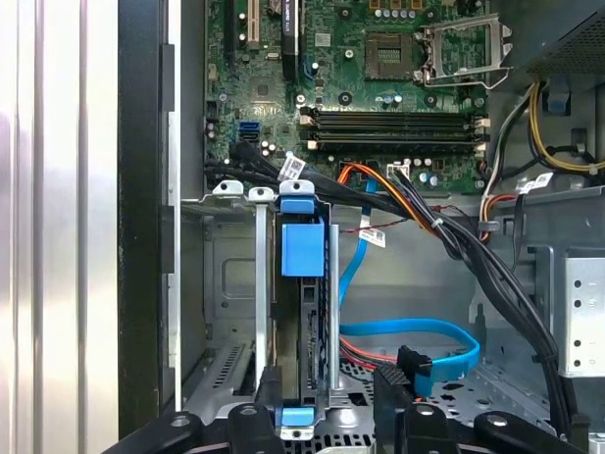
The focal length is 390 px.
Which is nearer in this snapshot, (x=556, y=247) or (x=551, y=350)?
(x=551, y=350)

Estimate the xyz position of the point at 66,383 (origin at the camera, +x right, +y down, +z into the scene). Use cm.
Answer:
(-21.3, 14.1, 34.5)

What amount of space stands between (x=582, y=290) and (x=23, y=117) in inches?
17.45

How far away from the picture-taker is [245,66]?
33.6 cm

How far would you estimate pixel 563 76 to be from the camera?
1.050 ft

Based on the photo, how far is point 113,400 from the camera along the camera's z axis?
1.134ft

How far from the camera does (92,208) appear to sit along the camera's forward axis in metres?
0.349

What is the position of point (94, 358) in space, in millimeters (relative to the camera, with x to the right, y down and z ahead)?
(-187, 118, 346)

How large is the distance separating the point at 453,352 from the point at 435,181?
15.6cm

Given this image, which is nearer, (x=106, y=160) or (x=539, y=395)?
(x=539, y=395)

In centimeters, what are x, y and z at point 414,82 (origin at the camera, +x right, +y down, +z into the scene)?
(9.7, -12.6, 33.9)

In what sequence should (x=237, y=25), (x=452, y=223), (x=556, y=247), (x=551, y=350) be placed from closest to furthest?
(x=551, y=350) → (x=556, y=247) → (x=452, y=223) → (x=237, y=25)

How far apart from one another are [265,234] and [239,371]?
123 millimetres

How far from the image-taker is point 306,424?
19.1 cm

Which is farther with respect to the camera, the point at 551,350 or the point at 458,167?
the point at 458,167

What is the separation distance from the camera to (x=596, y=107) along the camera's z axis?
354 mm

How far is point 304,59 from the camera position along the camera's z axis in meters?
0.324

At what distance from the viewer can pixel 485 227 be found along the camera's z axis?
312 mm

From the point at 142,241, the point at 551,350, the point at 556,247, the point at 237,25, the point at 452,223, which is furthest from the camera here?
the point at 237,25

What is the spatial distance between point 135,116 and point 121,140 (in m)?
0.013

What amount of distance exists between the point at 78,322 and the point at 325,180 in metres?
0.259

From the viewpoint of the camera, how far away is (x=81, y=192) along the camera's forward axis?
349 millimetres

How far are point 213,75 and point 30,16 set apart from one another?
0.182 metres
